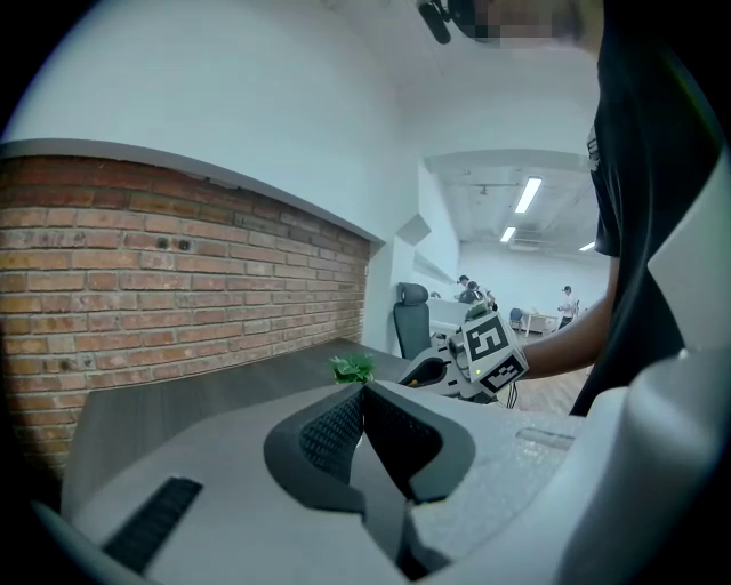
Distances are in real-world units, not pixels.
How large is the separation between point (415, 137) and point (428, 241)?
49.21 inches

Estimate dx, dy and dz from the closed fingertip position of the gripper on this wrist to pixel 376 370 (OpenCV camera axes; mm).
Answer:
(42, 286, 599)

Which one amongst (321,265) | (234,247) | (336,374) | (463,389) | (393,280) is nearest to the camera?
(463,389)

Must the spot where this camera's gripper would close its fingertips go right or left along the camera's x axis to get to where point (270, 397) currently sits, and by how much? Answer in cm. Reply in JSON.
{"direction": "left", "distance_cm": 29.9}

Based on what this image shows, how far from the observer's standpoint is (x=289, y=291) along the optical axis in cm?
75.3

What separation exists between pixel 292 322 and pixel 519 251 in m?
6.41

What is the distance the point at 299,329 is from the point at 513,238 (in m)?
6.36

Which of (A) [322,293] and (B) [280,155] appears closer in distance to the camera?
(B) [280,155]

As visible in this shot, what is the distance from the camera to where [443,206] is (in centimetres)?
283.8

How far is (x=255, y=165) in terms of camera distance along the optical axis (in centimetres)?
41.8

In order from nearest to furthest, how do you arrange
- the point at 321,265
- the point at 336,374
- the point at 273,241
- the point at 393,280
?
the point at 336,374
the point at 273,241
the point at 321,265
the point at 393,280

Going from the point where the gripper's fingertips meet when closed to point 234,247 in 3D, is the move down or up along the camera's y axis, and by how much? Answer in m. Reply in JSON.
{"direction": "up", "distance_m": 0.219}

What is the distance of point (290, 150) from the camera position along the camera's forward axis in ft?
1.65

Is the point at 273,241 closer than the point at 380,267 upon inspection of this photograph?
Yes

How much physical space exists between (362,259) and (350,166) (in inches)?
23.57

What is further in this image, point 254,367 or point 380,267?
point 380,267

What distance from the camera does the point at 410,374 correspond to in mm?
270

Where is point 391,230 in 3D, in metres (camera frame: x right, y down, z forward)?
(0.182, -0.435, 1.150)

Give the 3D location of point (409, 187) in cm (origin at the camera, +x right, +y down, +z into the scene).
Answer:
(30.9, -72.8, 107.0)

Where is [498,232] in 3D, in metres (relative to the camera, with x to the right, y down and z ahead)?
(4.095, -1.850, 4.358)

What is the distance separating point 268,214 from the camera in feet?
2.03

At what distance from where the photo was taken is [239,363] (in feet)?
1.86

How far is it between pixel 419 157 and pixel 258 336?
1.53 m

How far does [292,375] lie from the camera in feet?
1.94

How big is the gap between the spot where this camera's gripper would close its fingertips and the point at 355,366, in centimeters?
40.7

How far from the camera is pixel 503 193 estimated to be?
2546 millimetres

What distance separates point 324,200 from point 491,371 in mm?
780
